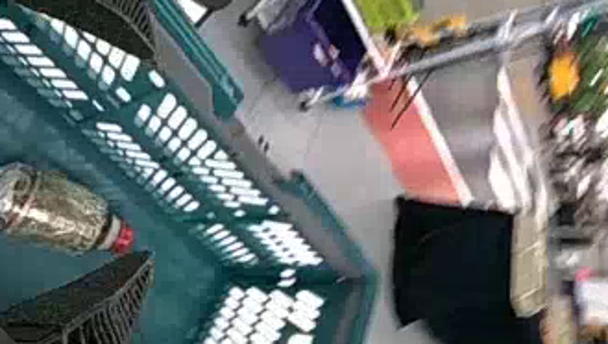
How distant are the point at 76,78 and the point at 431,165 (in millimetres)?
3786

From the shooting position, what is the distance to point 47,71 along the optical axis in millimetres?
365

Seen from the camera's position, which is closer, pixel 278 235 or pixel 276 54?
pixel 278 235

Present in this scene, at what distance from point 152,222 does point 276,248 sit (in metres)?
0.164

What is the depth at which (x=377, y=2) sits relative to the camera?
166.3 centimetres

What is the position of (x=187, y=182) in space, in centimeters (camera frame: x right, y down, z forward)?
(-12.4, 1.0, 42.8)

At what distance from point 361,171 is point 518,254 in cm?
102.6

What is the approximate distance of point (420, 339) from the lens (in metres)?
2.479

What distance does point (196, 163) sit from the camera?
0.393 m

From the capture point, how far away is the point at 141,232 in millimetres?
498

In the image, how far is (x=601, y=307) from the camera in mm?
4154

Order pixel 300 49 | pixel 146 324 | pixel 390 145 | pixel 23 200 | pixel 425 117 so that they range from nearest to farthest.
pixel 23 200
pixel 146 324
pixel 300 49
pixel 390 145
pixel 425 117

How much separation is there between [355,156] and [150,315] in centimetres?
216.5

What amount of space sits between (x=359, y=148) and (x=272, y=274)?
2.155 m

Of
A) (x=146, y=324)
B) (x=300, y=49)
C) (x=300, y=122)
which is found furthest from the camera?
(x=300, y=122)

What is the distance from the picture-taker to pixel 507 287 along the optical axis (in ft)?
6.319

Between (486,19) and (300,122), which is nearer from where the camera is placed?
(486,19)

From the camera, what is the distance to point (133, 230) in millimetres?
490

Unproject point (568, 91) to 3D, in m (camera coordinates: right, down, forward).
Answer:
(3.037, -0.924, 4.476)

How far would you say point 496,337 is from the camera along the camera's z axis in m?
2.093

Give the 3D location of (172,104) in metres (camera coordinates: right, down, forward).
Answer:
(-0.110, -0.057, 0.335)

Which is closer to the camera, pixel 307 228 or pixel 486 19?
pixel 307 228

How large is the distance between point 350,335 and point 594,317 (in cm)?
500.8
